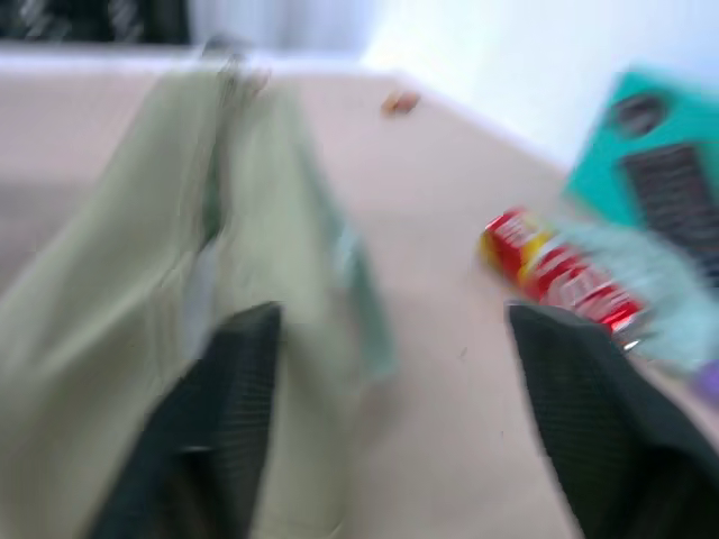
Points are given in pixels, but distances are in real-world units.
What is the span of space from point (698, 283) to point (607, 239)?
3.25 inches

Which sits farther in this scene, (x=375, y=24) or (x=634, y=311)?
(x=375, y=24)

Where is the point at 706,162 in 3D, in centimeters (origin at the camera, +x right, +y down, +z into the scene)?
(33.1, -10.0, 40.8)

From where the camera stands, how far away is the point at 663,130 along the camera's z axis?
443 millimetres

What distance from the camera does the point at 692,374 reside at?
0.315m

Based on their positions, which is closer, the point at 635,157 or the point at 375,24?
the point at 635,157

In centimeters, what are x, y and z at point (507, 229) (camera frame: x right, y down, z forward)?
(13.2, -3.4, 37.6)

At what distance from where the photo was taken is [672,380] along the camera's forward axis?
323 mm

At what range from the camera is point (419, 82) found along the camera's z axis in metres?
0.843

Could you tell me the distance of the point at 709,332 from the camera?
13.64 inches

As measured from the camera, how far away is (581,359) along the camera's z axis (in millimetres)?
73

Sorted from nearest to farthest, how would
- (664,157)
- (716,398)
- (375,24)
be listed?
(716,398) < (664,157) < (375,24)

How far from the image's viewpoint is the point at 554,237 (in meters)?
0.364

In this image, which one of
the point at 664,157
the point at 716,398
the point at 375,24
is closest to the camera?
the point at 716,398

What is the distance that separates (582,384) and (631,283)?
0.366m

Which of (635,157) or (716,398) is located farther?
(635,157)

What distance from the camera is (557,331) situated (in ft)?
0.266

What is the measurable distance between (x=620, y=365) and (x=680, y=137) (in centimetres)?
47.8

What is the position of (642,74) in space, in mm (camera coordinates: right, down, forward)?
(305, -205, 459)

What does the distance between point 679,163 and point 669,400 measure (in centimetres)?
47.4

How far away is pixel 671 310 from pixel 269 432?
391 millimetres

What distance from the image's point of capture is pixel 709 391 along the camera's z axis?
0.303 metres

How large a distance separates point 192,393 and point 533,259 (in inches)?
13.19
